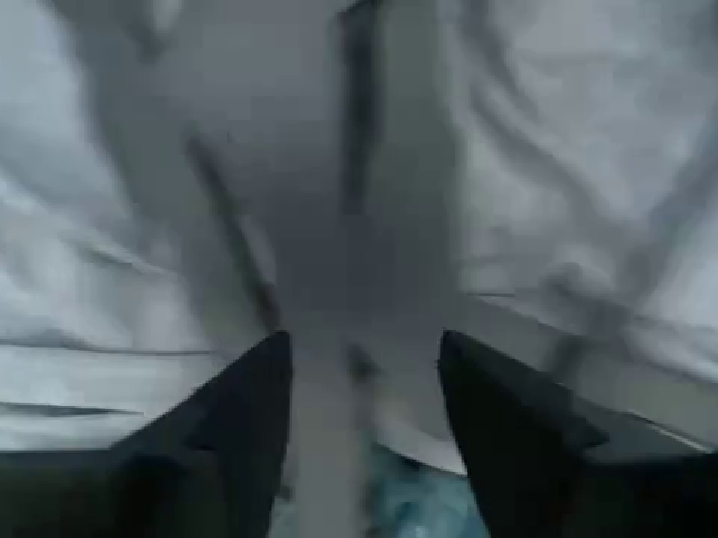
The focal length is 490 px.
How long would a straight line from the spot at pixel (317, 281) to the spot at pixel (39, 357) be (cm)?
9.1 centimetres
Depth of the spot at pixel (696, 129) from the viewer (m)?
0.181 metres
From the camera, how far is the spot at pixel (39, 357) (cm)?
14.5 centimetres
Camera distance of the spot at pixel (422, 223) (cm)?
15.6 centimetres
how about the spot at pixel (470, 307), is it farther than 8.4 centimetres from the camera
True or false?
true
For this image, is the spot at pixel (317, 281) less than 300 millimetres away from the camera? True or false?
true
